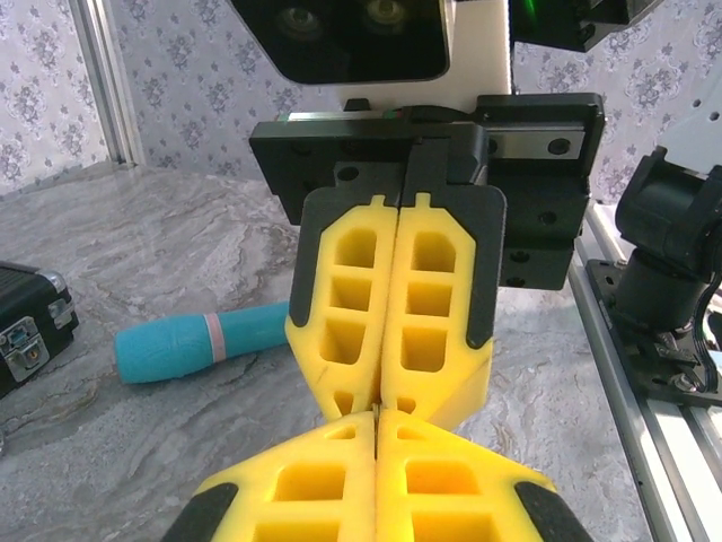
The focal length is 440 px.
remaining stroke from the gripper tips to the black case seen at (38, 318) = 8 inches.
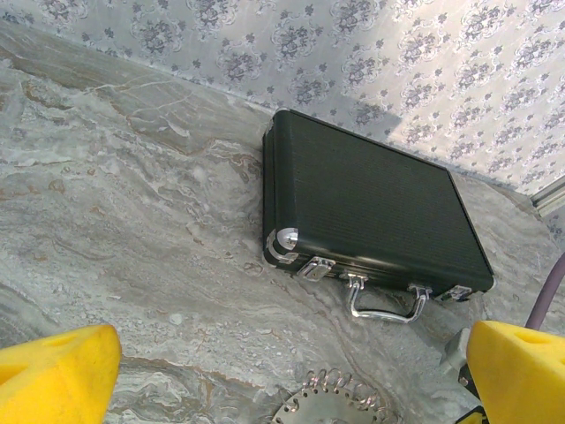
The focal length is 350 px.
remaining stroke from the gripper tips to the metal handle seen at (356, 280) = 9 inches.
